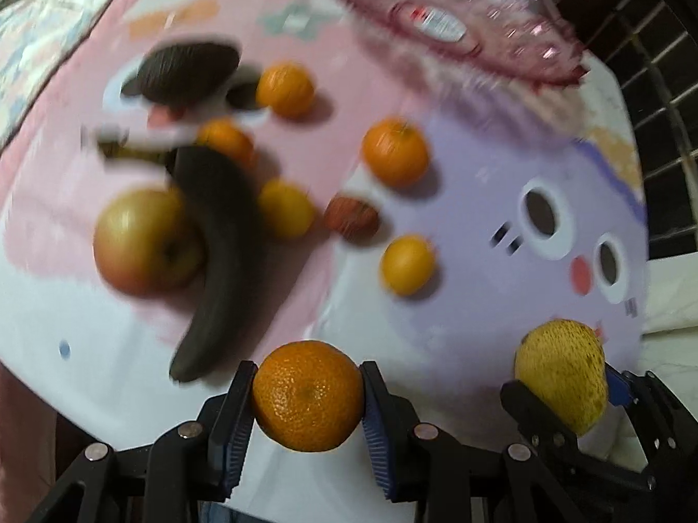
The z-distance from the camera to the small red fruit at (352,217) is 16 centimeters.
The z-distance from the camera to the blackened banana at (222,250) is 14 centimeters.
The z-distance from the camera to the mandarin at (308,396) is 9 centimeters.
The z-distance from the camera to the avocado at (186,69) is 16 centimeters.
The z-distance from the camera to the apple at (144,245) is 13 centimeters.
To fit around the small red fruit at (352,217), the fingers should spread 3 centimeters.
